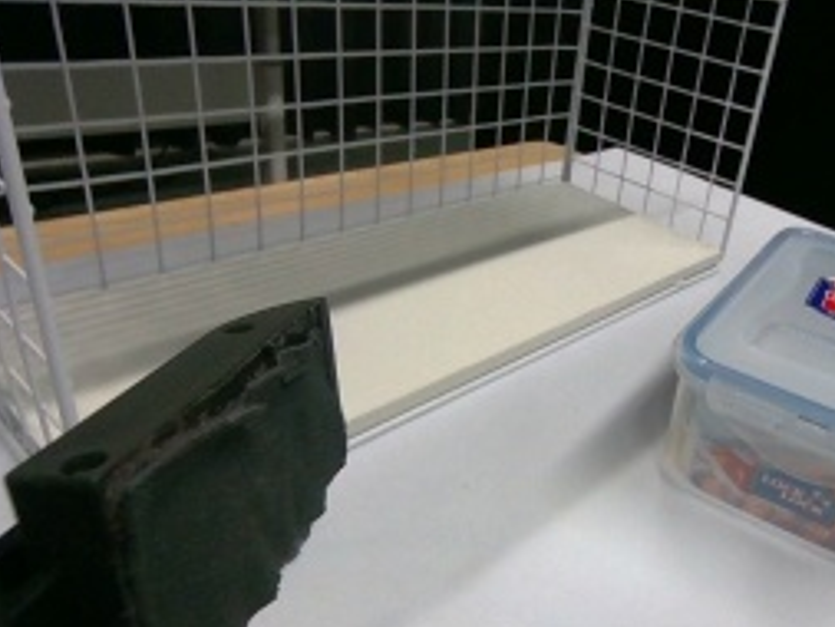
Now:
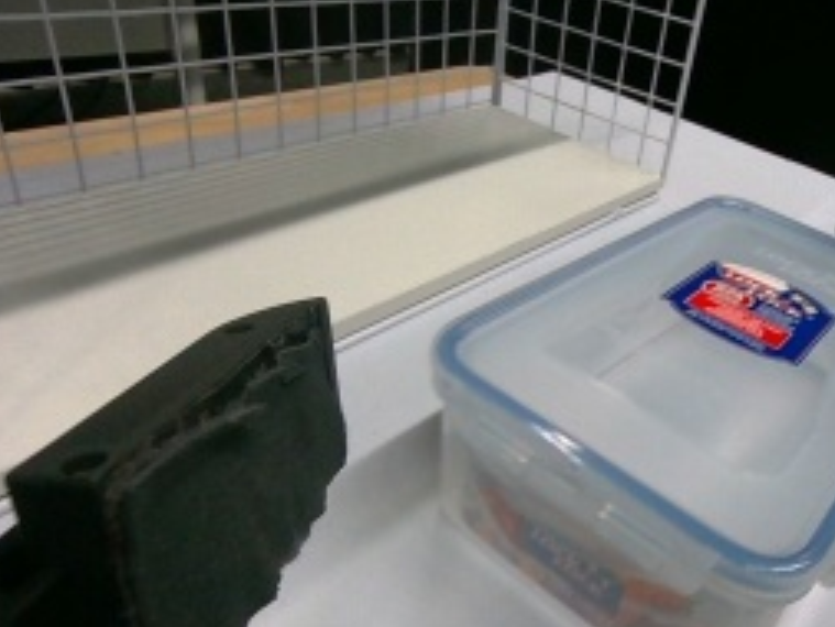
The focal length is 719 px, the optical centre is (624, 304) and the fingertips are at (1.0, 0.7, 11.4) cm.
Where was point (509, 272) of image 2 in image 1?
[583, 338]
